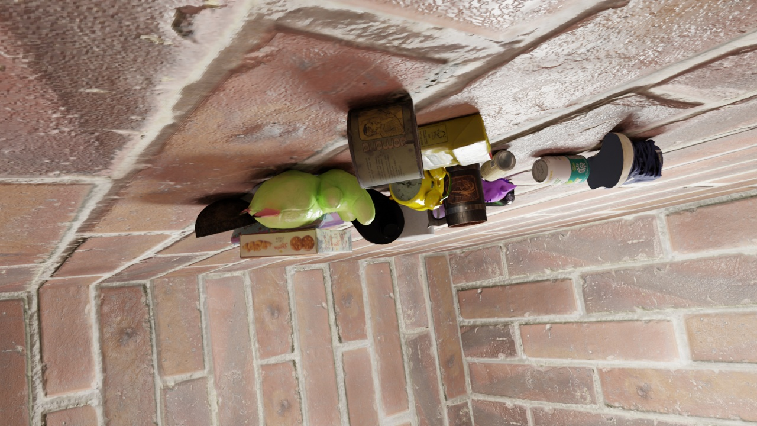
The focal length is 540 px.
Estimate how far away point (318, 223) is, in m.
1.022
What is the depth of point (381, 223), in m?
0.959
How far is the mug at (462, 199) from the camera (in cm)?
101.6
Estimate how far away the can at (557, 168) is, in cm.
102.7
